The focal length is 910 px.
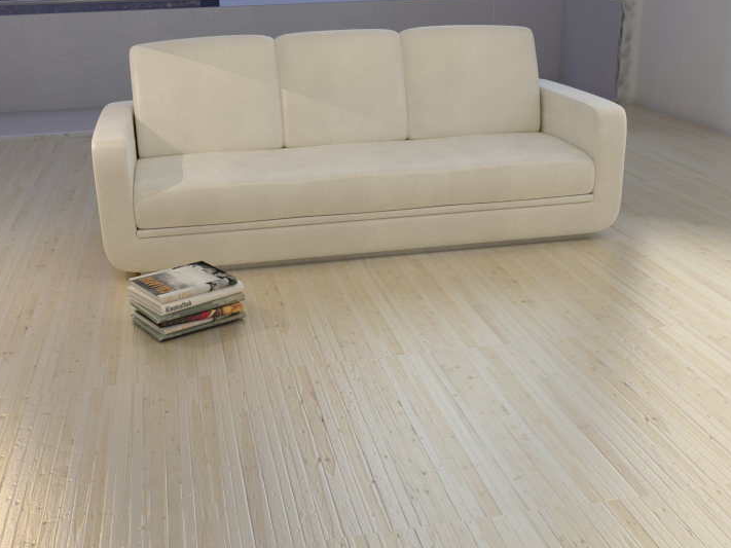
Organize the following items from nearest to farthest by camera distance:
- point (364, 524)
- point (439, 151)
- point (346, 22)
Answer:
point (364, 524), point (439, 151), point (346, 22)

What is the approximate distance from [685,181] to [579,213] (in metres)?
1.27

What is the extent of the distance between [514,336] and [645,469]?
2.75ft

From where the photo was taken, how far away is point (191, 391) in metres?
2.68

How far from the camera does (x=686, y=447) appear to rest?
2.33m

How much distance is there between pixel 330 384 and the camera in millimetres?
2708

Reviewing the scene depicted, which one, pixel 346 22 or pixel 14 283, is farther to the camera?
pixel 346 22

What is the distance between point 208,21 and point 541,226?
14.6 ft

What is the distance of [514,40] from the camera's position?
14.0ft

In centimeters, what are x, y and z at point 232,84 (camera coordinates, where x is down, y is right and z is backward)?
(-83, -58, -401)

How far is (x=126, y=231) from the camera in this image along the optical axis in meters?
3.52

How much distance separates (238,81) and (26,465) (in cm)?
219

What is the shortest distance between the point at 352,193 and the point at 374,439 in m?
1.46

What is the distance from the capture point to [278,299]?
3.37 m

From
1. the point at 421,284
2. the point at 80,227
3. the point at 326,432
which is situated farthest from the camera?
the point at 80,227

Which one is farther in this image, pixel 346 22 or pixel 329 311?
pixel 346 22

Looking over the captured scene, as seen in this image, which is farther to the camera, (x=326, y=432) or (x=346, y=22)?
(x=346, y=22)

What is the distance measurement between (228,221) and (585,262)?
4.71ft

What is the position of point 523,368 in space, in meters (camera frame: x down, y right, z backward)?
(0.29, 0.48, -2.78)

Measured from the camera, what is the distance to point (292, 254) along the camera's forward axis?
3690 millimetres

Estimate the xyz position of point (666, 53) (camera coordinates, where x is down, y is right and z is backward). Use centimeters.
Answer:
(-158, 217, -664)

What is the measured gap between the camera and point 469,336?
3018 mm

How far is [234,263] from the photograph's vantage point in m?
3.66
